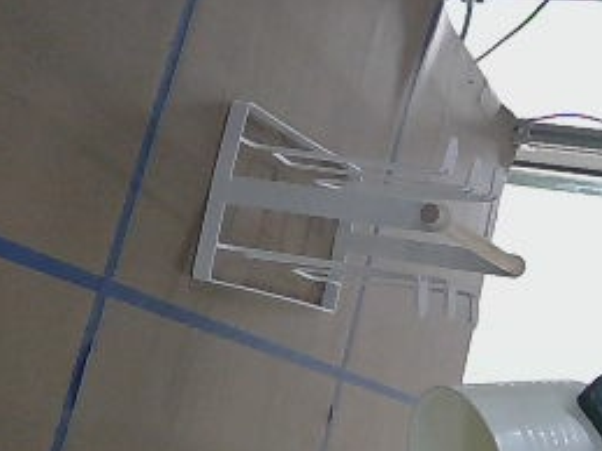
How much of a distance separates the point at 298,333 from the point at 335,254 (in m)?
0.08

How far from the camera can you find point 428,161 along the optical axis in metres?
1.17

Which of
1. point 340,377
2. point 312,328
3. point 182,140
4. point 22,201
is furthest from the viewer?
point 340,377

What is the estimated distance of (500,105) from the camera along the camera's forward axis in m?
1.37

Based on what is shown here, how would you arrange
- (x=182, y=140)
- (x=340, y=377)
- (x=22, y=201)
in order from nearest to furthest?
(x=22, y=201)
(x=182, y=140)
(x=340, y=377)

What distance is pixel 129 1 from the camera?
0.66 meters

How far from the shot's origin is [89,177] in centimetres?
65.5

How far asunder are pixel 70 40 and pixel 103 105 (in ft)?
0.16

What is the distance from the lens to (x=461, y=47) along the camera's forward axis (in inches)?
47.53

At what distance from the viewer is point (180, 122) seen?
0.73 m

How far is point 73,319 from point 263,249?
22.8 centimetres

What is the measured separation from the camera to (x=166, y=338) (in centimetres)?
75.6

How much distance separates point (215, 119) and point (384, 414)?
499 mm

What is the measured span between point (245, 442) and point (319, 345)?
0.445 feet

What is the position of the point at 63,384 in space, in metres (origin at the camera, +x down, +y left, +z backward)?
(0.094, 0.139, -0.662)

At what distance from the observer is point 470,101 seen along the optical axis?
1267 mm

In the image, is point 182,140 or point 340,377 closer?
point 182,140

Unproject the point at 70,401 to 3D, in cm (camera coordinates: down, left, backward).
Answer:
(10.5, 13.7, -67.2)

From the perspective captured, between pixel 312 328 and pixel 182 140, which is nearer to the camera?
pixel 182 140

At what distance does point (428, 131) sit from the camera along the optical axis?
115.5 cm

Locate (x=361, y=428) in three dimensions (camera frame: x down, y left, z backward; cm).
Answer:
(20.5, -6.2, -110.0)
